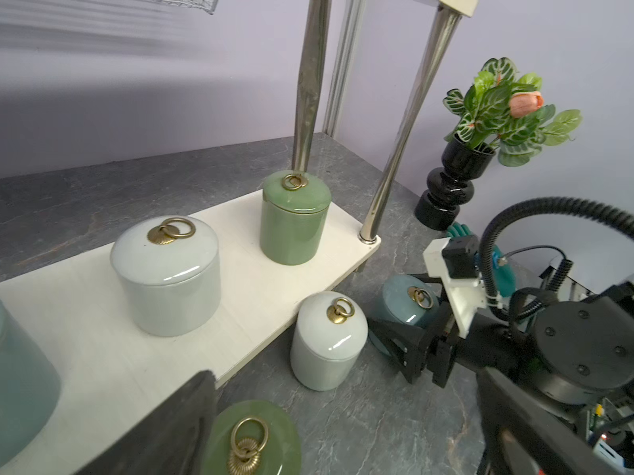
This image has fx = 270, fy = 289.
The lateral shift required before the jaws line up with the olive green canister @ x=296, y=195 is 49 mm left.
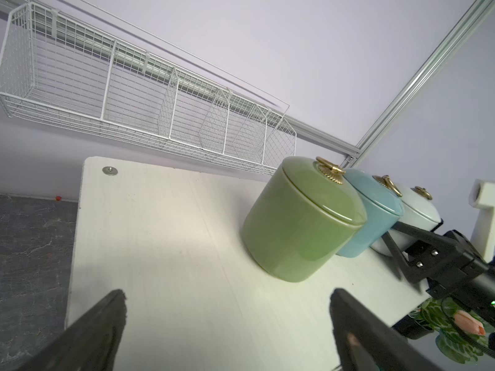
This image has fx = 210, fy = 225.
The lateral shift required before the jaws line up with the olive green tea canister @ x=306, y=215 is 59 mm right.
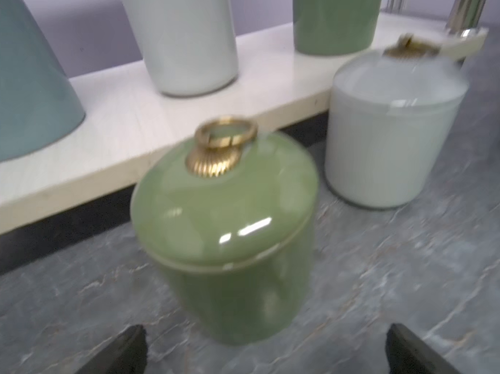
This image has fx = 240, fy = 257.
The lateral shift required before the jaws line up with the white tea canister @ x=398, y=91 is 73 mm right.
